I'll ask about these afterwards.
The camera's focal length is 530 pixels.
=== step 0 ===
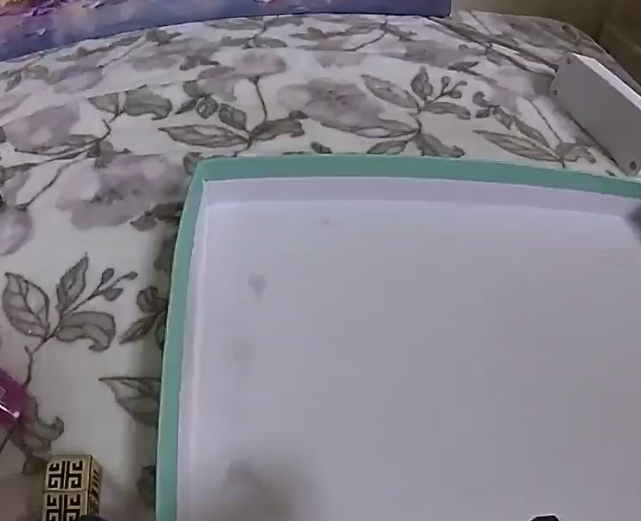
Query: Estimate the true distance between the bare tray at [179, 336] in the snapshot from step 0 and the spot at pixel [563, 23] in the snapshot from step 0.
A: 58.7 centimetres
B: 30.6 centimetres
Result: A
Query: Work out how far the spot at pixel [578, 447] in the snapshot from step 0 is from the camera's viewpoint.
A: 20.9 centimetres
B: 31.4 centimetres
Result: A
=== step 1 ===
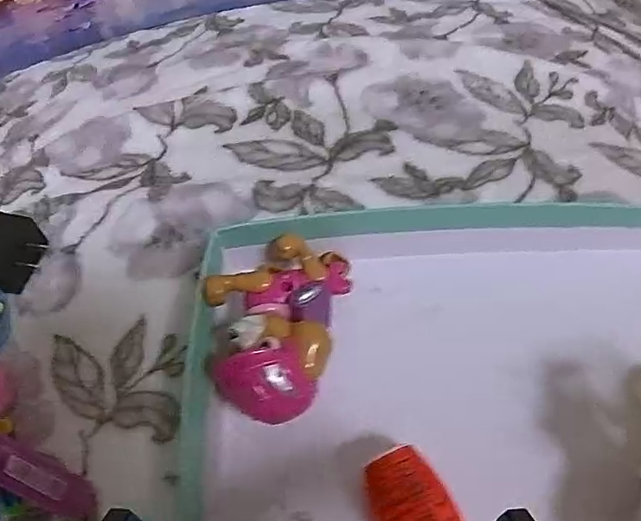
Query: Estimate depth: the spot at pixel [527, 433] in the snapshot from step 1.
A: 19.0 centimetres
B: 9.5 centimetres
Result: A
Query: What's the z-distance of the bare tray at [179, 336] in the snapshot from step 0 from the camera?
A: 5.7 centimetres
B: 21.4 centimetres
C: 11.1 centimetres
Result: B
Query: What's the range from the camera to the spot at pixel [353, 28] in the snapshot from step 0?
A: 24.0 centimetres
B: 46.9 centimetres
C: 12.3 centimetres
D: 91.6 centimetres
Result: B
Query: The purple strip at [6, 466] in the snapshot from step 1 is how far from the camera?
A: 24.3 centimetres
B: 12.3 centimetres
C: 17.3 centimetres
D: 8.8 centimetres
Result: C
